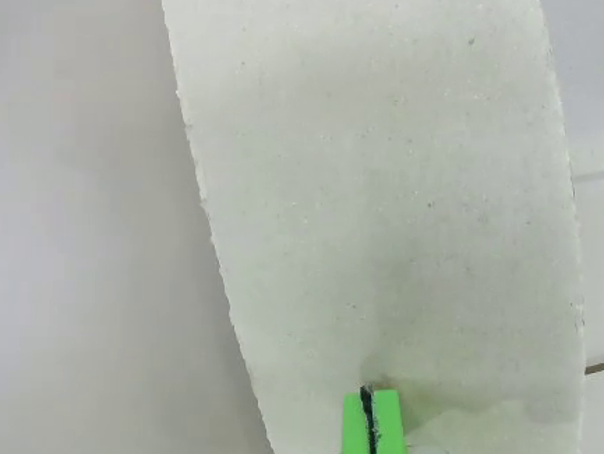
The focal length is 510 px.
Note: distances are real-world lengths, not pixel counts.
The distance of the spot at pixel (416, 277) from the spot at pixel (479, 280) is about 17 millimetres.
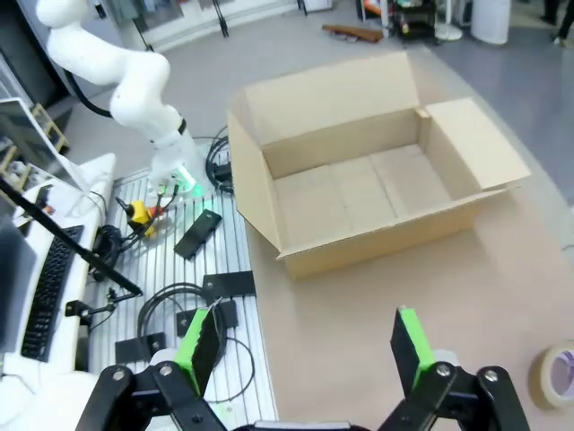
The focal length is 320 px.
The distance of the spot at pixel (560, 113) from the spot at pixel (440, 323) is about 2541 millimetres.
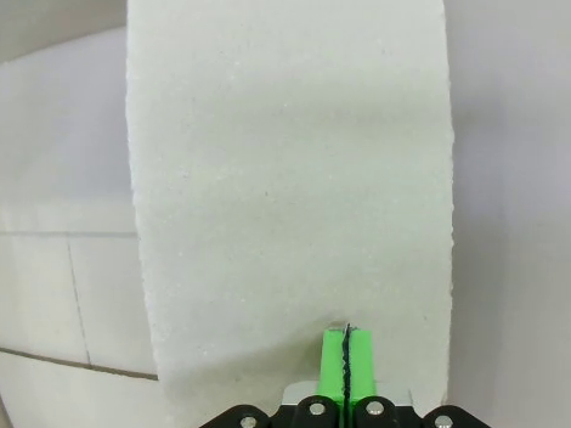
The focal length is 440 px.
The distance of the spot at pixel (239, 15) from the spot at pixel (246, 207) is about 60 millimetres.
